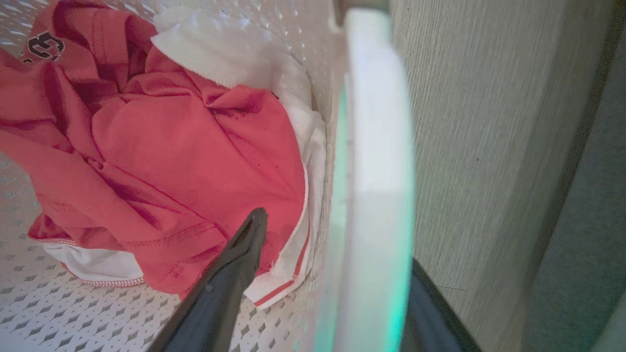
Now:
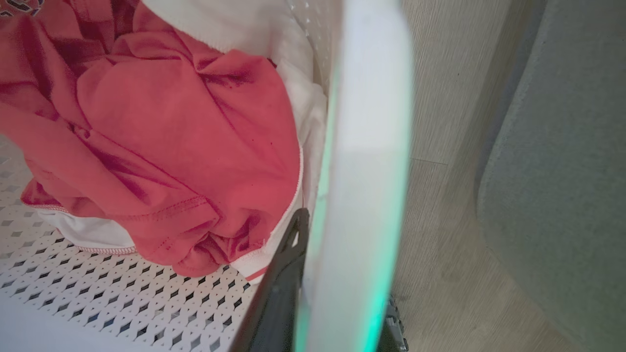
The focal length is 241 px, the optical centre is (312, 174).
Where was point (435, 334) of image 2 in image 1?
out of view
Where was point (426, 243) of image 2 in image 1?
out of view
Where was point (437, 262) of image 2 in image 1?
out of view
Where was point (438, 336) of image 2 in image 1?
out of view
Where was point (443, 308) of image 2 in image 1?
out of view
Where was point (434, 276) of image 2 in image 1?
out of view
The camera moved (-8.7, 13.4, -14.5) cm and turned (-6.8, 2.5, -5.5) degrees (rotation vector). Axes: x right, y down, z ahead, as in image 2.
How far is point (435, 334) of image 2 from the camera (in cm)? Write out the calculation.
In image 1: out of view, so can't triangulate
Estimated depth ≈ 42.6 cm
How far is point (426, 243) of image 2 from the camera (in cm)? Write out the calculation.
In image 1: out of view, so can't triangulate
Estimated depth ≈ 39.5 cm
